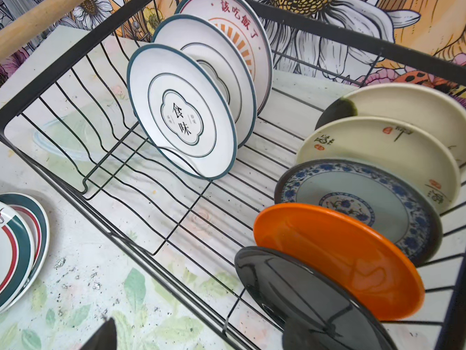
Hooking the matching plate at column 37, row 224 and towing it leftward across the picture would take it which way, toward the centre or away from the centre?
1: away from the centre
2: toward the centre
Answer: 1
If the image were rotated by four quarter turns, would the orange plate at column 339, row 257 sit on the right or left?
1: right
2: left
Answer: 1
